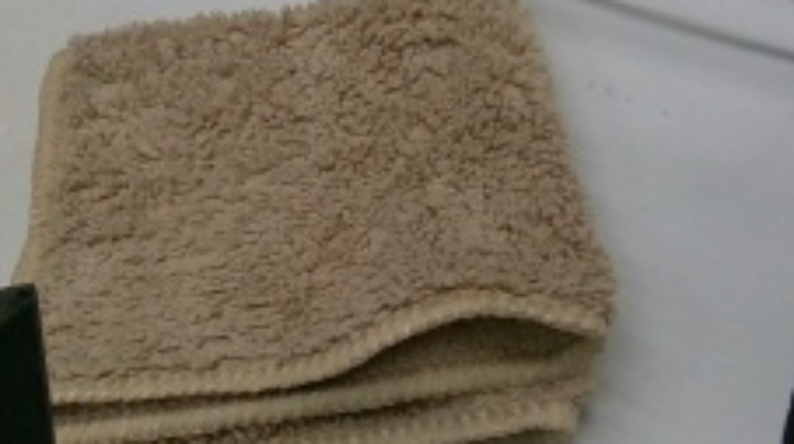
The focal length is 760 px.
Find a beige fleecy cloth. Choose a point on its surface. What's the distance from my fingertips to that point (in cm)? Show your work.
Where the fingertips would meet: pixel (405, 299), depth: about 11.2 cm
Beige fleecy cloth: pixel (316, 263), depth: about 14.7 cm
Ahead = object depth - fingertip depth = 14.7 - 11.2 = 3.5 cm
Right of the fingertips: about -1.4 cm
Down from the fingertips: about -0.5 cm
Distance = sqrt(ahead^2 + right^2 + down^2) = sqrt(3.5^2 + (-1.4)^2 + (-0.5)^2) = 3.8 cm
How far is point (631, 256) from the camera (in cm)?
15.7
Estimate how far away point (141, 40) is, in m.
0.202
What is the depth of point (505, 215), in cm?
14.5
